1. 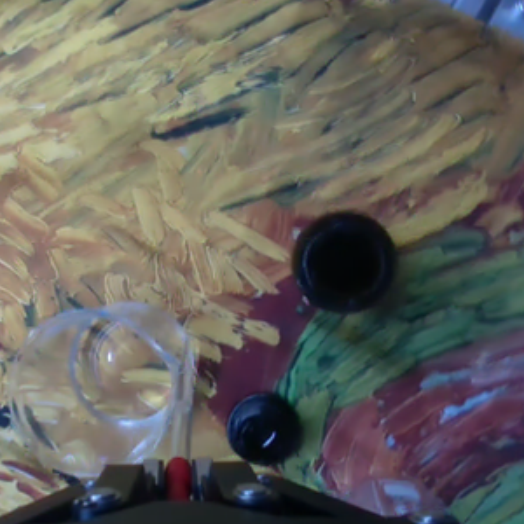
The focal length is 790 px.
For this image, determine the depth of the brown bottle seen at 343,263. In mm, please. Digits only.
390
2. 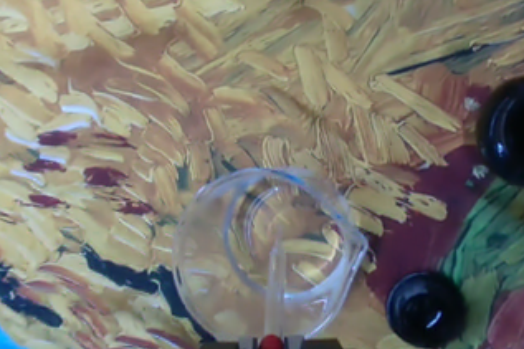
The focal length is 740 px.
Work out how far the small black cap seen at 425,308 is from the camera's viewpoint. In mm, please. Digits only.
421
